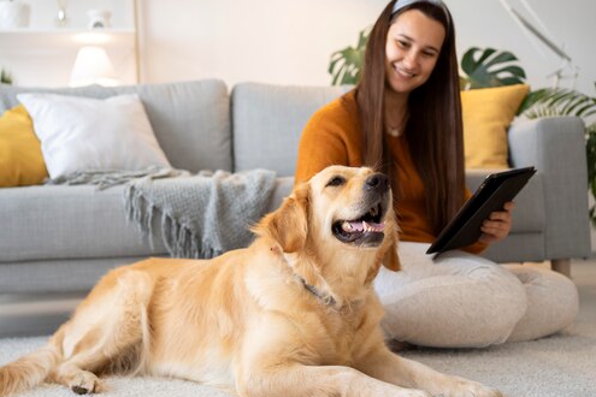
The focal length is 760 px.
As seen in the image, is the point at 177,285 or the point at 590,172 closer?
the point at 177,285

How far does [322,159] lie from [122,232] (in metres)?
0.94

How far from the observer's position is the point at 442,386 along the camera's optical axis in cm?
155

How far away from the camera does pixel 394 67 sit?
223 centimetres

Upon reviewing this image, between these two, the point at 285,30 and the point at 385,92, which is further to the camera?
the point at 285,30

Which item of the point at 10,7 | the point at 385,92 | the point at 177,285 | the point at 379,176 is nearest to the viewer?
the point at 379,176

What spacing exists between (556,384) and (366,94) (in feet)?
3.25

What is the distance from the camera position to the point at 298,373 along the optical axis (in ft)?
4.94

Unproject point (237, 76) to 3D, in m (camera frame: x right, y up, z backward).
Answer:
(-0.40, 0.81, -4.99)

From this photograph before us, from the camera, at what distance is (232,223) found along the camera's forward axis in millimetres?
2753

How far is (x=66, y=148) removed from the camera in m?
3.12

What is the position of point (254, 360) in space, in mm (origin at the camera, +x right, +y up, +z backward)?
(-90, -338, -1584)

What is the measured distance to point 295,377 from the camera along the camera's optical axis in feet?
4.93

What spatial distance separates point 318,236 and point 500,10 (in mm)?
4016

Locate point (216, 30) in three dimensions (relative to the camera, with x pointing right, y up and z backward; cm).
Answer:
(-54, 110, -496)

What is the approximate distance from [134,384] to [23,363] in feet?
0.87

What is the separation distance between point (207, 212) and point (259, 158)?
0.90 meters

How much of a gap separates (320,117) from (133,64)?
3053 mm

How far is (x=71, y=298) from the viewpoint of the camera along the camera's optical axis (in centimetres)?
403

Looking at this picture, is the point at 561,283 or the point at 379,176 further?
the point at 561,283

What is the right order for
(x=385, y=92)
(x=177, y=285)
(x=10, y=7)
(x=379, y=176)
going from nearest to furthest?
(x=379, y=176)
(x=177, y=285)
(x=385, y=92)
(x=10, y=7)

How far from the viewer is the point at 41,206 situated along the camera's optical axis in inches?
104

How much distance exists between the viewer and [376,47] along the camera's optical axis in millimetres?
2231
